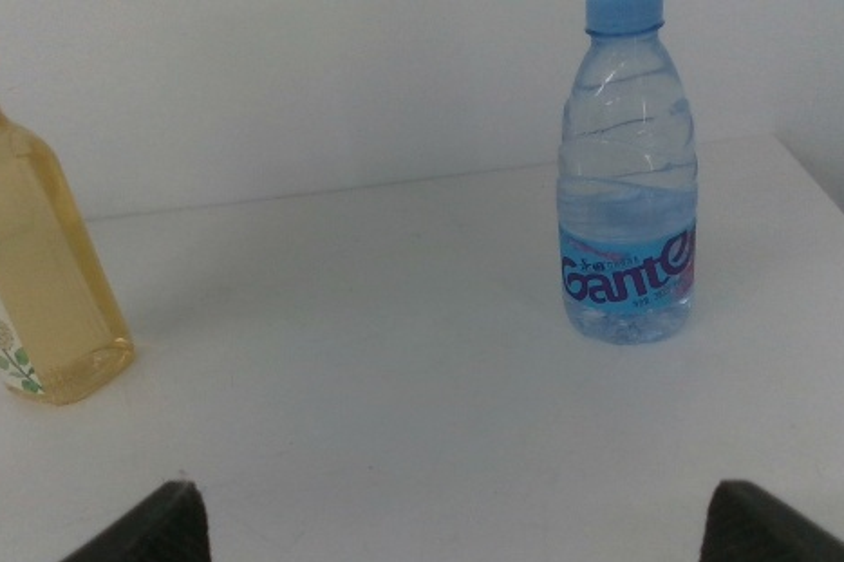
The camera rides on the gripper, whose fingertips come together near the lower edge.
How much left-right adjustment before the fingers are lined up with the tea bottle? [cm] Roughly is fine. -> 20 cm left.
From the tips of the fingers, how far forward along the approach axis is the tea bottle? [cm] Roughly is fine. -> 27 cm.
